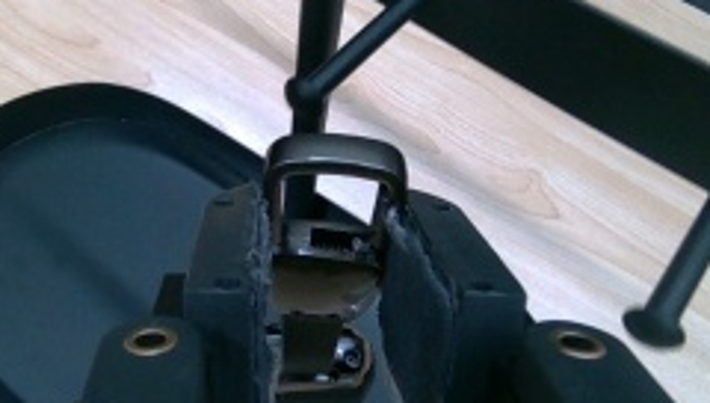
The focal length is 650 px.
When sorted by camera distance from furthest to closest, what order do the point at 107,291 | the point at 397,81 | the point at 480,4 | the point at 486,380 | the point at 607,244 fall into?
the point at 397,81, the point at 607,244, the point at 107,291, the point at 480,4, the point at 486,380

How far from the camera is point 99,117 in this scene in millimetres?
314

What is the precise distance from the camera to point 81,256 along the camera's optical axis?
0.287m

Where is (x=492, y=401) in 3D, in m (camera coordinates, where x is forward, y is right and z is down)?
(0.080, 0.016, 0.024)

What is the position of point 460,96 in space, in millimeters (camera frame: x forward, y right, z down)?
(359, 55, -57)

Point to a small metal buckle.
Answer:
(329,191)

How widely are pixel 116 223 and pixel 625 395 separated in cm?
26.9

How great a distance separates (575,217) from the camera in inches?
13.18

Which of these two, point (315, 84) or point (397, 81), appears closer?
point (315, 84)

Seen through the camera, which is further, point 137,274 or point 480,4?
point 137,274

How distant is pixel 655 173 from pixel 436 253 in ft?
0.998

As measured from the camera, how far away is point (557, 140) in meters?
0.354

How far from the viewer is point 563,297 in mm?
314

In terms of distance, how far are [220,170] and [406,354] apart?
23.3 cm

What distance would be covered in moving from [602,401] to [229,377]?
0.040 meters

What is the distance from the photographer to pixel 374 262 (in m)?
0.102

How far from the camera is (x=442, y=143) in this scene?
1.129ft

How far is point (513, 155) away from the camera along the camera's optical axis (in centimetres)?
34.7
